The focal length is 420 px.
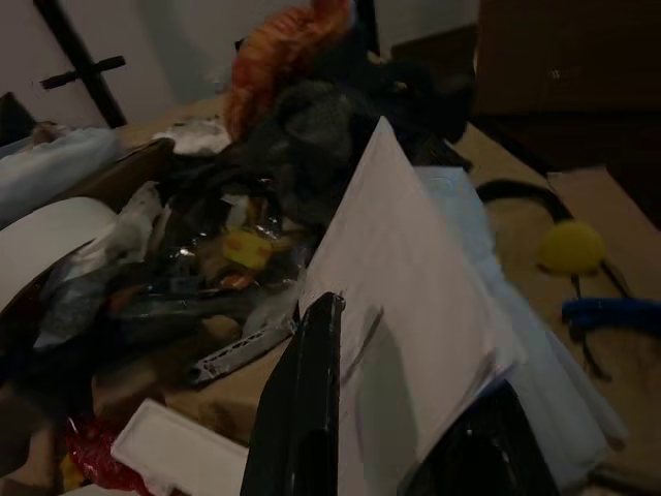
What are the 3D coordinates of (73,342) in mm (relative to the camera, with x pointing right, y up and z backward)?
(-132, -48, -212)

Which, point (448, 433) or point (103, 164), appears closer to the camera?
point (448, 433)

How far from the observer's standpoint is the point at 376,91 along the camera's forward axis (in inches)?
9.11

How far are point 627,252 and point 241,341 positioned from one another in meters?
0.22

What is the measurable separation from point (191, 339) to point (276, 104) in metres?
0.14

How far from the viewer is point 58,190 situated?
0.756 feet

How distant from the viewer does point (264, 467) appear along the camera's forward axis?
0.204ft

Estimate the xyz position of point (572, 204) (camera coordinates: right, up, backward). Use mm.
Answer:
(158, 29, -276)

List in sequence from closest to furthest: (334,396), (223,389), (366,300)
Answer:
(334,396) → (366,300) → (223,389)

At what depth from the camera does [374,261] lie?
131 millimetres

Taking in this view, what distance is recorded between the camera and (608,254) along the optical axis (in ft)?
0.78

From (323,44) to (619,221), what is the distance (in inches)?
8.13

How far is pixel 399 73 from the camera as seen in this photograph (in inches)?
8.93

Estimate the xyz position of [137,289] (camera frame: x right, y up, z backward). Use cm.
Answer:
(-10.2, -2.2, -21.8)

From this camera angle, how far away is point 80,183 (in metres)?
0.23

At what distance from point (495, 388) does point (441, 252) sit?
0.116 ft

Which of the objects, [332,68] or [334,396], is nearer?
[334,396]

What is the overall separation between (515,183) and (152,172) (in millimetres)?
251

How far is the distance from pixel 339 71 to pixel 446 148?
7.6 cm

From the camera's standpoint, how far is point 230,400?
194 mm

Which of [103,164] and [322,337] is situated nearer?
[322,337]

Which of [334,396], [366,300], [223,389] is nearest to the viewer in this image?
[334,396]

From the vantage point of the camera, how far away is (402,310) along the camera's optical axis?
4.11 inches
